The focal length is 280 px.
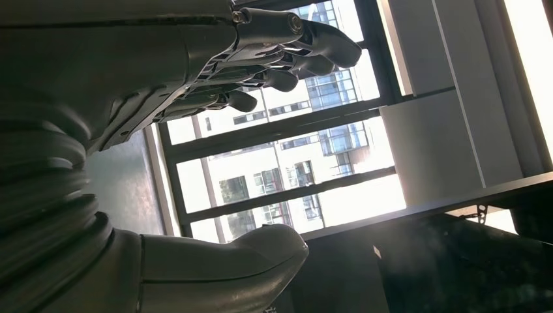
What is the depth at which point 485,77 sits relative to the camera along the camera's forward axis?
1.890m

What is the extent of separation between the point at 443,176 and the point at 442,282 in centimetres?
184.7

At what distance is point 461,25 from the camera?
190.9 centimetres

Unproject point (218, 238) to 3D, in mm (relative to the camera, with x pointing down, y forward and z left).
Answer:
(605, 2131, 447)

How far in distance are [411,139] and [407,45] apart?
687 millimetres

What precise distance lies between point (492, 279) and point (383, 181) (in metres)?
1.883

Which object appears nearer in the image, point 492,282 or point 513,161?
point 492,282

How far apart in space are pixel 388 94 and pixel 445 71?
41.0 cm

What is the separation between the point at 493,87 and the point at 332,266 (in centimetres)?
219.7

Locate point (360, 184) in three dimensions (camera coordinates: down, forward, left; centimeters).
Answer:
(19.1, 210.7, -62.5)

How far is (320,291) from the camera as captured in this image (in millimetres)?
299

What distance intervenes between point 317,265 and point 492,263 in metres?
0.191

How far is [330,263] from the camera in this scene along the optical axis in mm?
301

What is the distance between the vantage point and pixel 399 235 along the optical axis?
0.303 metres

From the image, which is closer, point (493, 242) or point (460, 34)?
point (493, 242)

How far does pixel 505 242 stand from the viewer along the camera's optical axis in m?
0.306

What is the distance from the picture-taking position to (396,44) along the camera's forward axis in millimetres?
2013

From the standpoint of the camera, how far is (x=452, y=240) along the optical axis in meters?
0.304

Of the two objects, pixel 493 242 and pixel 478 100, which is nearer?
pixel 493 242

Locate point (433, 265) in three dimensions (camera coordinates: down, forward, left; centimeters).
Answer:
(11.6, 30.0, -16.8)

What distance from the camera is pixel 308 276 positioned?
30.1 centimetres
